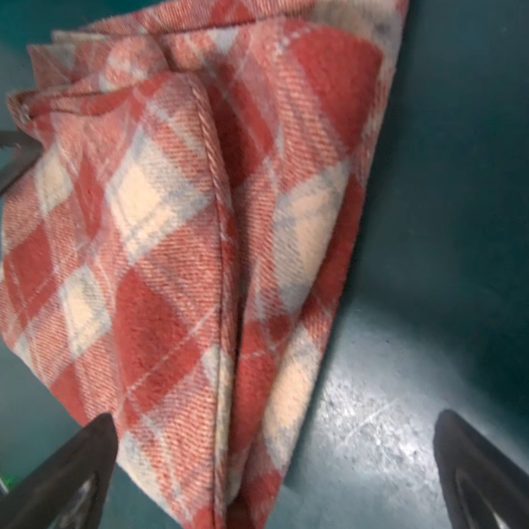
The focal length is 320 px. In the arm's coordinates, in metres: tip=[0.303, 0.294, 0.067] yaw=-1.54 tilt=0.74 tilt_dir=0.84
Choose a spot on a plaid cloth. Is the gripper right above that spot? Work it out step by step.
Plaid cloth: pixel (202, 110)
Going straight down, the gripper lands at: (334, 375)
Gap right in the picture ≈ -0.037 m
Gap up in the picture ≈ 0.102 m
Picture right, in the arm's axes = (cos(yaw), sin(yaw)) = (cos(-1.54), sin(-1.54)) = (0.031, -1.000)
Picture up, in the arm's axes = (-sin(yaw), cos(yaw)) = (1.000, 0.031)
Move = gap right × picture right + gap up × picture up = -0.037 × (0.031, -1.000) + 0.102 × (1.000, 0.031) = (0.101, 0.040) m
Goal = tip + move = (0.303, 0.294) + (0.101, 0.040) = (0.404, 0.334) m
Distance to move = √(0.101² + 0.040²) = 0.109 m
Lined up (within 0.02 m)? 0.109 ≥ 0.02, so no
